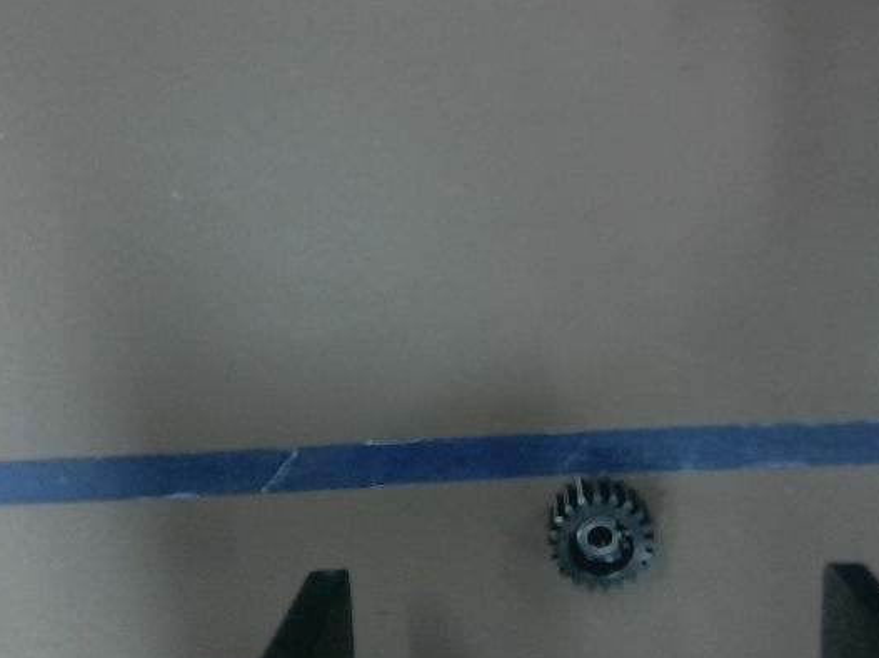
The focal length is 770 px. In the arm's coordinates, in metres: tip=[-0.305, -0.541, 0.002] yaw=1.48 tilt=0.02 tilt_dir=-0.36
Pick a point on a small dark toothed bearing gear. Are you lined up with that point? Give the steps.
Small dark toothed bearing gear: at (601, 520)
Spot straight below the gripper: (581, 579)
Offset right in the image ≈ 0.005 m
Offset up in the image ≈ 0.011 m
Image right, in the arm's axes = (cos(yaw), sin(yaw)) = (cos(1.48), sin(1.48)) = (0.091, 0.996)
Image up, in the arm's axes = (-sin(yaw), cos(yaw)) = (-0.996, 0.091)
Move = offset right * image right + offset up * image up = 0.005 * (0.091, 0.996) + 0.011 * (-0.996, 0.091) = (-0.011, 0.006) m
Goal = tip + move = (-0.305, -0.541) + (-0.011, 0.006) = (-0.316, -0.535) m
Distance to move = sqrt((-0.011)^2 + 0.006^2) = 0.013 m
Lined up (within 0.02 m)? 0.013 < 0.02, so yes
